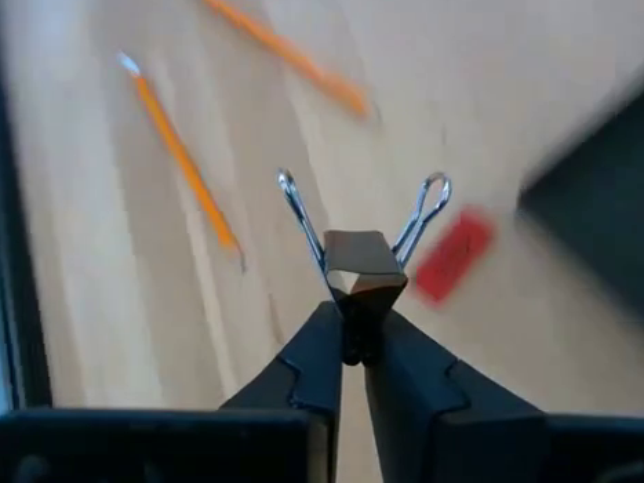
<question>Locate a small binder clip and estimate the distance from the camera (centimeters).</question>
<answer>(361,257), 9.0 cm</answer>
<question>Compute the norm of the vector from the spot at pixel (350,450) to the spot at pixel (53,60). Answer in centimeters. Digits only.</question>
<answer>38.9</answer>
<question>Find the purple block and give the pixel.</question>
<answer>not visible</answer>
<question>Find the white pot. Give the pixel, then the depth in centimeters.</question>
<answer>not in this picture</answer>
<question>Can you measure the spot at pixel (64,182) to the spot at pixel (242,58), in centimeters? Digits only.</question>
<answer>17.7</answer>
